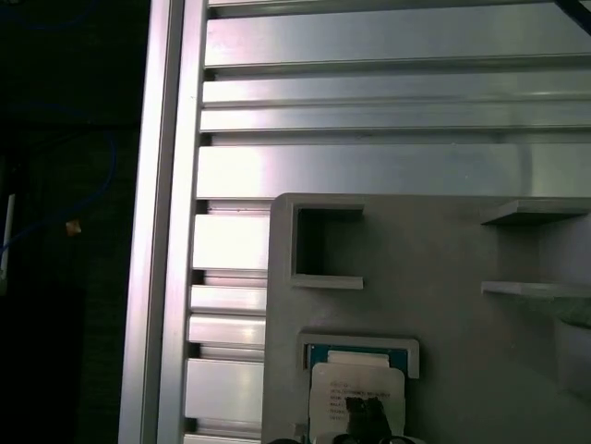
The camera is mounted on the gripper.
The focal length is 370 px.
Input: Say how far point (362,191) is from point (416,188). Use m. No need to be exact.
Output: Around 0.03 metres, point to point.
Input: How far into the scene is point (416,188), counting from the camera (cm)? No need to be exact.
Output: Depth: 19 centimetres.
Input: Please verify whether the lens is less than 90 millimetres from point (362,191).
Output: no
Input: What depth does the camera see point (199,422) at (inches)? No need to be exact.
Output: Its depth is about 8 inches.
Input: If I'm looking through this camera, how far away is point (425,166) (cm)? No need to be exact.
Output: About 19 centimetres.
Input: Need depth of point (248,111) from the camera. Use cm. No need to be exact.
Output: I'd say 21 centimetres.
